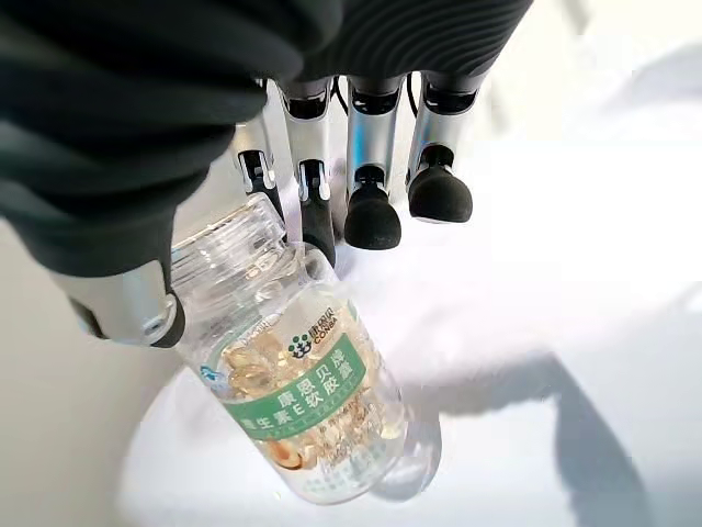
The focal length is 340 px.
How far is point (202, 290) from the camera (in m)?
0.080
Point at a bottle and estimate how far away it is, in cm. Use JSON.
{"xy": [276, 340], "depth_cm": 8.0}
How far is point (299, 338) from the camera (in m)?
0.081
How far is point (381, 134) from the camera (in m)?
0.108
